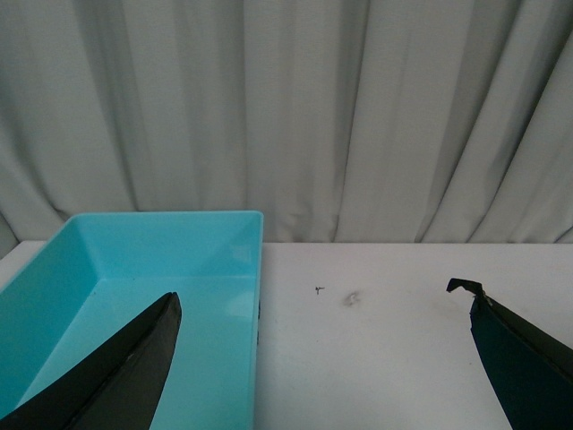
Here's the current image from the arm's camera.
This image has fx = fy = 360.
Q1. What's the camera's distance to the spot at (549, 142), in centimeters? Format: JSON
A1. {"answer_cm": 46.3}

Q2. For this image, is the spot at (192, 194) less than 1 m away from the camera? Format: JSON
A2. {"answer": true}

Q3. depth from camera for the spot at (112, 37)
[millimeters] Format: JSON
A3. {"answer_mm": 391}

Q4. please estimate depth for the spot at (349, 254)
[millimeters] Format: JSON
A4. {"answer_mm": 556}

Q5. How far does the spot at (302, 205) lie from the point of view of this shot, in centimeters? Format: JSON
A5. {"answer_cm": 52.3}

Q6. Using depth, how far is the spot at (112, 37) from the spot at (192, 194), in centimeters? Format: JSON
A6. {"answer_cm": 20.9}

